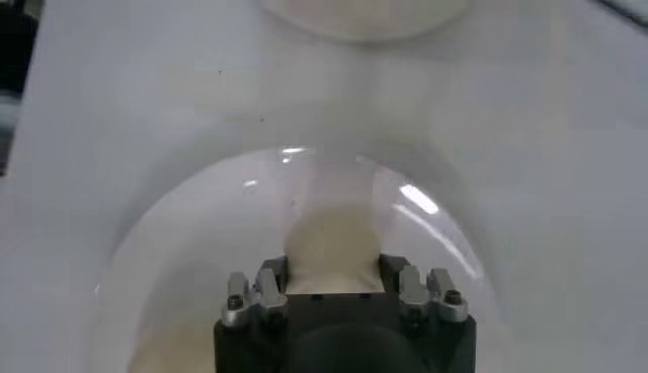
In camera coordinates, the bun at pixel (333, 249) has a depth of 22.7 cm.
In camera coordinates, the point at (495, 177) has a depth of 30.1 cm.
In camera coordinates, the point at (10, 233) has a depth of 26.7 cm.
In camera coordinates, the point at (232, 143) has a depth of 28.9 cm.
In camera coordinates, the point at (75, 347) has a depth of 26.0 cm.
